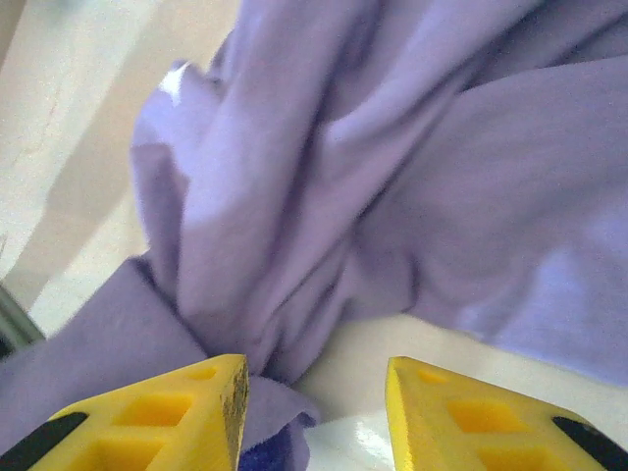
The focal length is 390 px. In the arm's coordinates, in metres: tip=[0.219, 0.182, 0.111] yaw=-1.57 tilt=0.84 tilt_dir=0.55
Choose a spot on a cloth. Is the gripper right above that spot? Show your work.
Cloth: pixel (371, 157)
Spot straight below the gripper: (423, 350)
Offset right in the picture ≈ -0.002 m
Offset up in the picture ≈ 0.074 m
Picture right, in the arm's axes = (cos(yaw), sin(yaw)) = (cos(-1.57), sin(-1.57)) = (0.001, -1.000)
Picture up, in the arm's axes = (-sin(yaw), cos(yaw)) = (1.000, 0.001)
Move = offset right · picture right + offset up · picture up = -0.002 · (0.001, -1.000) + 0.074 · (1.000, 0.001) = (0.074, 0.002) m
New position = tip + move = (0.219, 0.182) + (0.074, 0.002) = (0.293, 0.184) m
Length of the move = √(0.074² + 0.002²) = 0.074 m
Lined up (within 0.02 m)? 0.074 ≥ 0.02, so no
